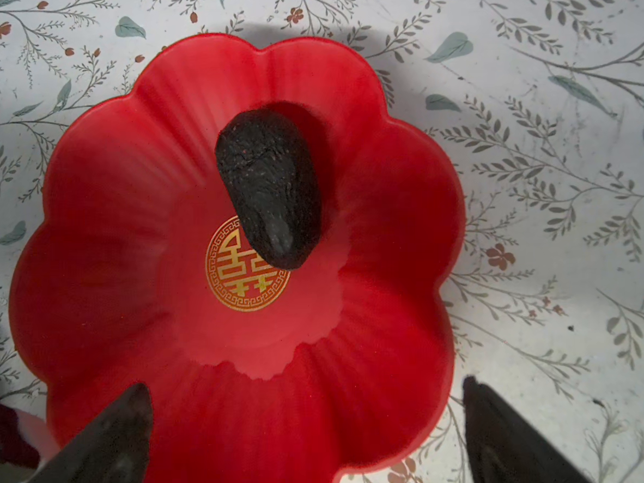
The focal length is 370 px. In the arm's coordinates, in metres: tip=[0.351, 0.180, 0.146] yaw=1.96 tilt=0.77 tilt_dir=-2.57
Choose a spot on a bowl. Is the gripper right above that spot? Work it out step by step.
Bowl: at (294, 370)
Going straight down, the gripper lands at: (344, 354)
Error right in the picture ≈ -0.031 m
Error up in the picture ≈ -0.009 m
Picture right, in the arm's axes = (cos(yaw), sin(yaw)) = (cos(1.96), sin(1.96)) = (-0.379, 0.925)
Picture up, in the arm's axes = (-sin(yaw), cos(yaw)) = (-0.925, -0.379)
Move = error right × picture right + error up × picture up = -0.031 × (-0.379, 0.925) + (-0.009) × (-0.925, -0.379) = (0.020, -0.025) m
New position = tip + move = (0.351, 0.180) + (0.020, -0.025) = (0.371, 0.155) m
Length of the move = √(0.020² + (-0.025)²) = 0.032 m
Lined up (within 0.02 m)? 0.032 ≥ 0.02, so no
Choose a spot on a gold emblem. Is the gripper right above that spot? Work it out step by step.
Gold emblem: at (247, 284)
Going straight down, the gripper lands at: (344, 354)
Error right in the picture ≈ -0.063 m
Error up in the picture ≈ 0.039 m
Picture right, in the arm's axes = (cos(yaw), sin(yaw)) = (cos(1.96), sin(1.96)) = (-0.379, 0.925)
Picture up, in the arm's axes = (-sin(yaw), cos(yaw)) = (-0.925, -0.379)
Move = error right × picture right + error up × picture up = -0.063 × (-0.379, 0.925) + 0.039 × (-0.925, -0.379) = (-0.012, -0.073) m
New position = tip + move = (0.351, 0.180) + (-0.012, -0.073) = (0.339, 0.107) m
Length of the move = √((-0.012)² + (-0.073)²) = 0.074 m
Lined up (within 0.02 m)? 0.074 ≥ 0.02, so no
